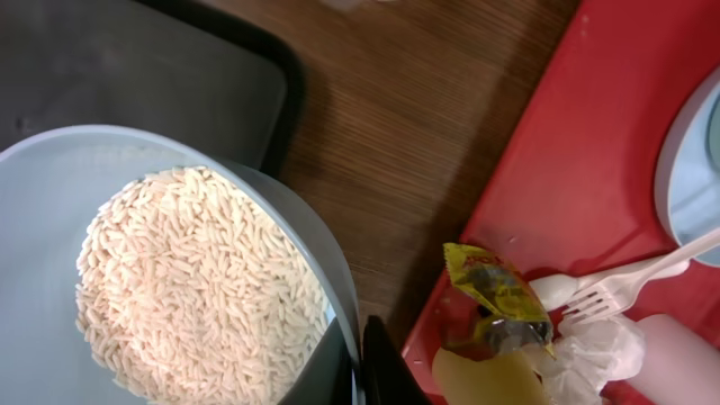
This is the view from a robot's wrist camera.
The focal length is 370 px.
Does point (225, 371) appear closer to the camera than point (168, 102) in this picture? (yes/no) yes
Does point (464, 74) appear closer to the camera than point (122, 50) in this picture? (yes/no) no
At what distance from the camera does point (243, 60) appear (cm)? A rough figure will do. Maybe 20 centimetres.
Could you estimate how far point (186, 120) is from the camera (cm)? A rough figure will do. Its depth is about 21 centimetres.
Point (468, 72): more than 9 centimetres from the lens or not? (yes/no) yes
